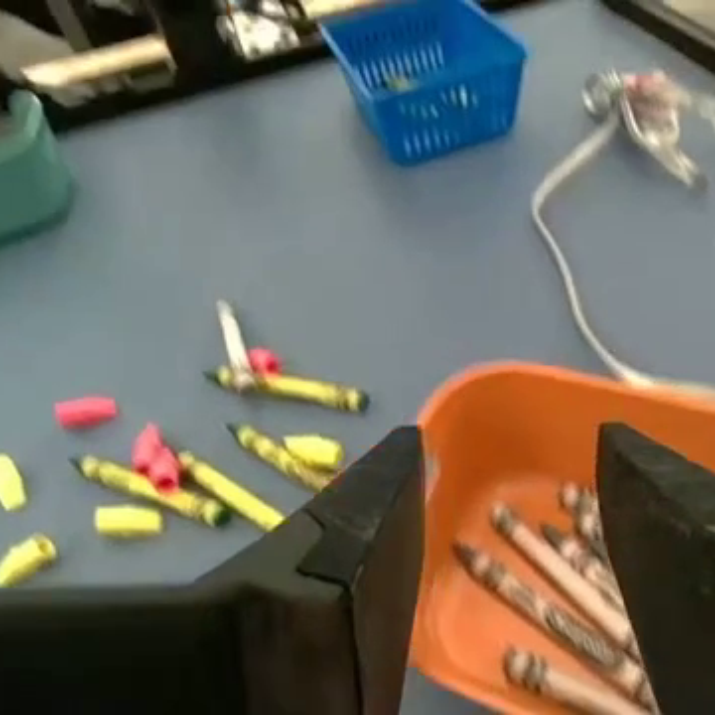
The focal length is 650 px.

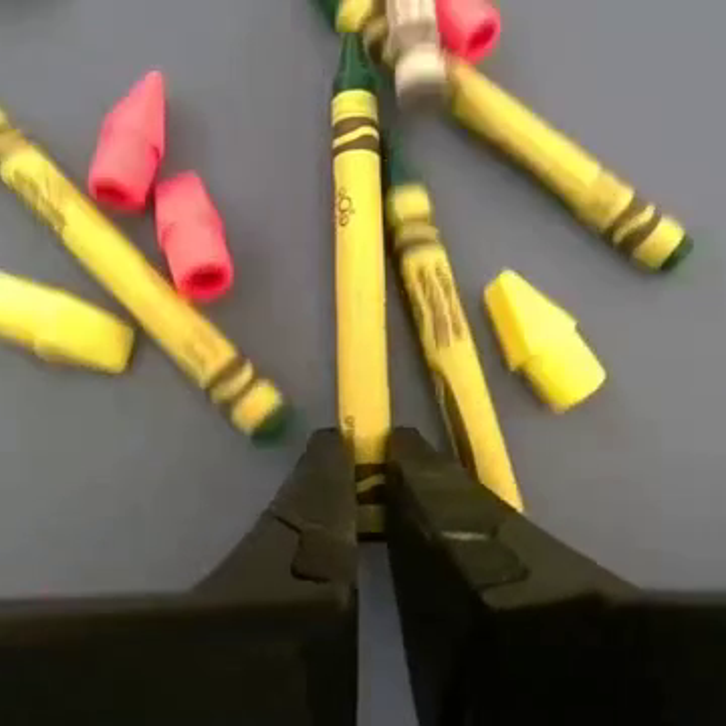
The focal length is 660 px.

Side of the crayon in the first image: left.
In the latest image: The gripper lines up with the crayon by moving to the left.
